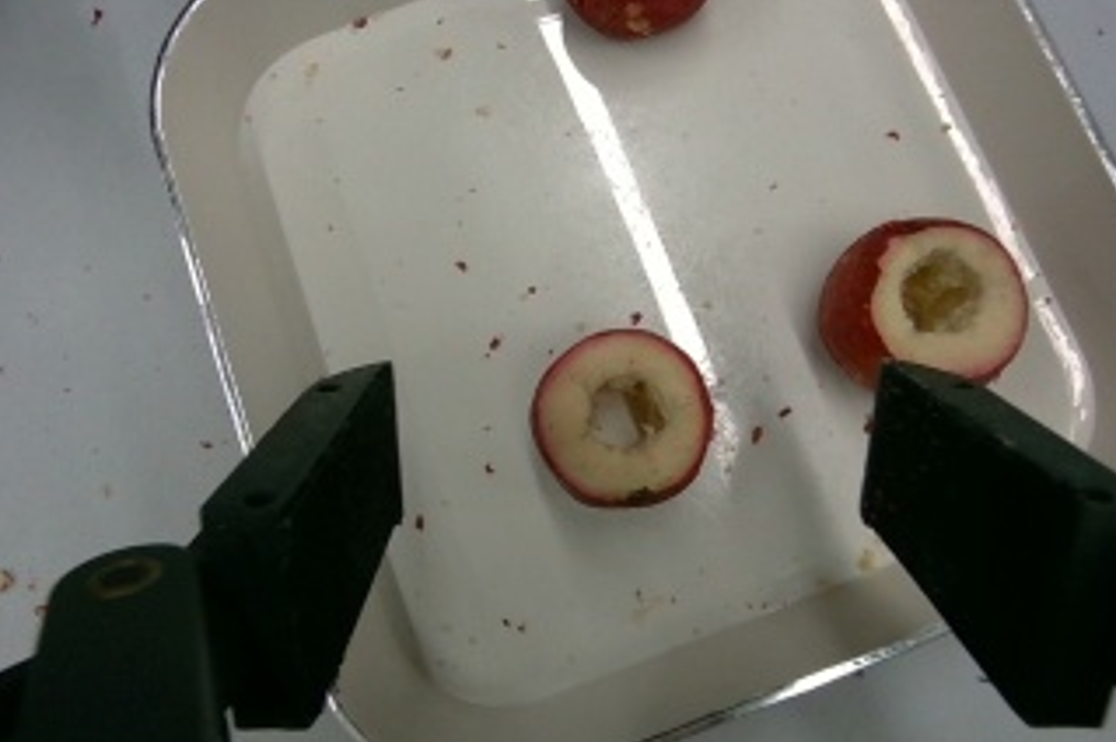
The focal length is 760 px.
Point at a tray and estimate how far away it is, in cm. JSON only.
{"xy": [477, 183], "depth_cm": 14.5}
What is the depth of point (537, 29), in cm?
15.0
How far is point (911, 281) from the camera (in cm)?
12.5
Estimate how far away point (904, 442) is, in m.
0.09
